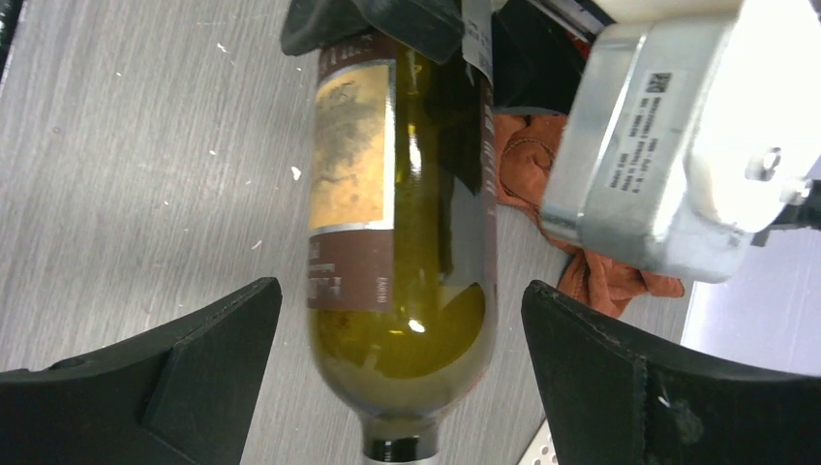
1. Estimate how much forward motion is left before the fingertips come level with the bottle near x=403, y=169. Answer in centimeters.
2.2 centimeters.
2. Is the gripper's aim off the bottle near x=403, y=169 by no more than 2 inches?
Yep.
